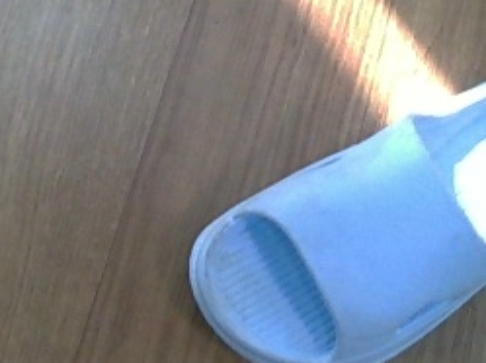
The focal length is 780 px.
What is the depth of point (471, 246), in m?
0.384
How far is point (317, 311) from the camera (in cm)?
38.6
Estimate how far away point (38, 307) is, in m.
0.397
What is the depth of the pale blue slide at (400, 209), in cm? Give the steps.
Physical size ≈ 9.8 cm
Endpoints: (366, 140), (452, 313)
Size in the image = √((452 - 366)² + (313 - 140)²) = 193 px
Depth = focal length × physical size / size in the image = 780 × 9.8 / 193 = 39.6 cm
